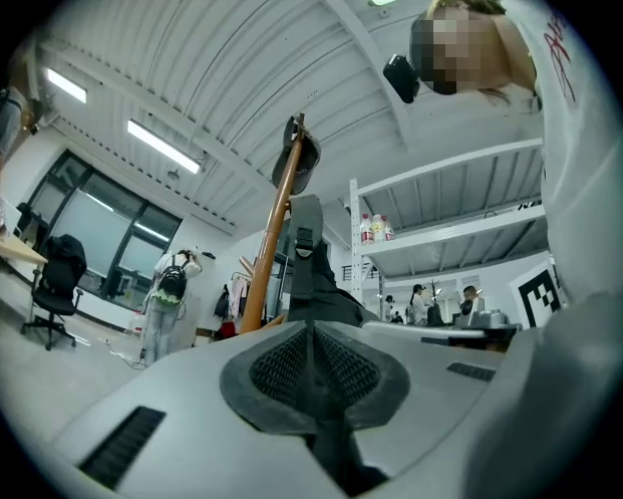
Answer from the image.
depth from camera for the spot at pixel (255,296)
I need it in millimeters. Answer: About 241 mm
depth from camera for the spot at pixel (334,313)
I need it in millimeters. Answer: About 285 mm
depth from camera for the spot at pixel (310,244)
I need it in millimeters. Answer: About 230 mm
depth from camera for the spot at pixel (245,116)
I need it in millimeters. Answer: About 1286 mm
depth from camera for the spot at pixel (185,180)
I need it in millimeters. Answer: About 2136 mm
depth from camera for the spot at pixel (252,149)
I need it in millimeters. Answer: About 1680 mm
